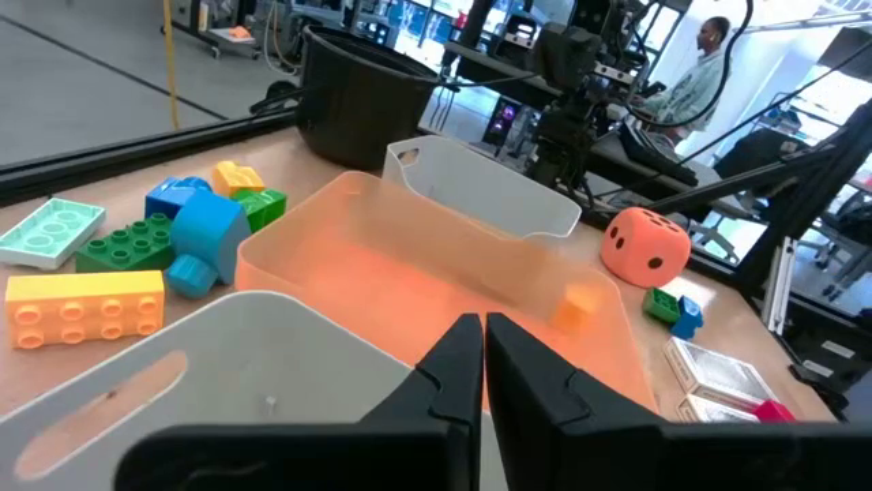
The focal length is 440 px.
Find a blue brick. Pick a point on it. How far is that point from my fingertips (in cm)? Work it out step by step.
Where the fingertips would meet: pixel (480, 327), depth ~ 11.0 cm
Blue brick: pixel (210, 229), depth ~ 26.6 cm
Forward = object depth - fingertip depth = 26.6 - 11.0 = 15.6 cm
Right of the fingertips ~ -14.9 cm
Down from the fingertips ~ -3.1 cm
Straight-line distance = sqrt(forward**2 + right**2 + down**2) = sqrt(15.6**2 + (-14.9)**2 + (-3.1)**2) = 21.8 cm
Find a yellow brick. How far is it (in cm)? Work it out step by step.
Pixel: (235, 177)
Opposite edges: (213, 179), (260, 179)
Apparent span = 260 - 213 = 47 px
Physical span ~ 4.1 cm
Distance from the camera = focal length * physical span / apparent span = 440 * 4.1 / 47 = 38.4 cm
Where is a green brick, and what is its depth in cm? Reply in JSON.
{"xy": [134, 250], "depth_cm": 27.7}
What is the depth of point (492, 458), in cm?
18.5
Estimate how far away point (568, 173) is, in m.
0.713
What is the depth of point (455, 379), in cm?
7.0
